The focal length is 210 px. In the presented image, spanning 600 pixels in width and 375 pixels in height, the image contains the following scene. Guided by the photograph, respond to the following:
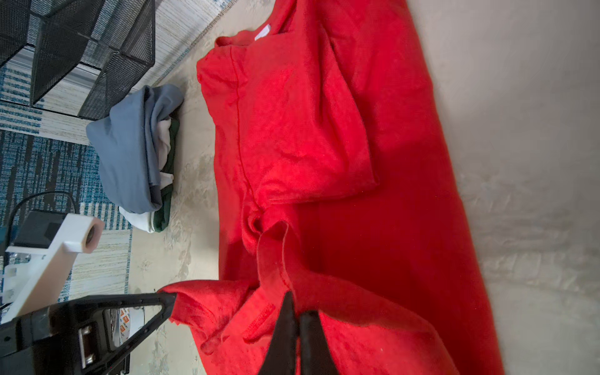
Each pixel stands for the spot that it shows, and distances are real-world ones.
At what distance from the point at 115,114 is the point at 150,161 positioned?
13.8cm

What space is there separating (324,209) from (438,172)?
93 millimetres

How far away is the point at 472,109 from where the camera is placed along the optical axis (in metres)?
0.14

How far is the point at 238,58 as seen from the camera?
0.28 m

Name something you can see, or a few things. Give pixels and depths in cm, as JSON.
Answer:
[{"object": "white t-shirt", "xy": [164, 136], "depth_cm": 40.2}, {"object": "dark green t-shirt", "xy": [166, 208], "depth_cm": 41.9}, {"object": "white neck label", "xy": [263, 32], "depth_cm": 26.9}]

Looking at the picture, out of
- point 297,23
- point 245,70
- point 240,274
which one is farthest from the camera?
point 245,70

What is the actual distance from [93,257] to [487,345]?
0.79 m

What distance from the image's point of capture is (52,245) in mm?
185

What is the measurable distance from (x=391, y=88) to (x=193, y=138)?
344mm

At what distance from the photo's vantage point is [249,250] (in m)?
0.24

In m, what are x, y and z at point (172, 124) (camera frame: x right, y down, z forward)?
(-0.247, -0.114, 0.418)

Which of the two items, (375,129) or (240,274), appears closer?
(375,129)

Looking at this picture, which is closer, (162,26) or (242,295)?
(242,295)

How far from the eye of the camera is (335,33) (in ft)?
0.65

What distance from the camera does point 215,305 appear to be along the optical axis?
0.658 ft

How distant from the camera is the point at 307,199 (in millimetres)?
201

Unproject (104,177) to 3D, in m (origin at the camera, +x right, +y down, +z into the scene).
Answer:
(-0.466, -0.018, 0.512)

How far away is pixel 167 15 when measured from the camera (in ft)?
1.29
